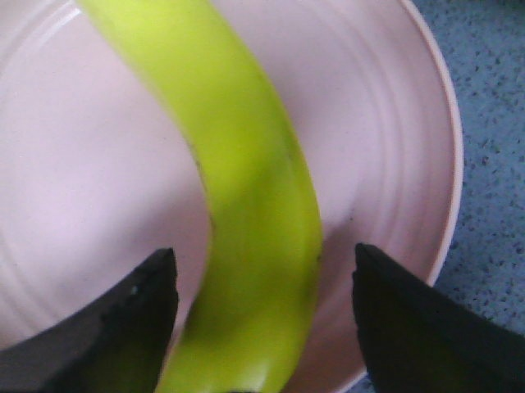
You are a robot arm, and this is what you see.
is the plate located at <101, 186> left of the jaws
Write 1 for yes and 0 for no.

1

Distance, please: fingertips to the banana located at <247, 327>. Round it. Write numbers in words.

One centimetre.

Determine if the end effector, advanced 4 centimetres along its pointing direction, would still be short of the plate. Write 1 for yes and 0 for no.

1

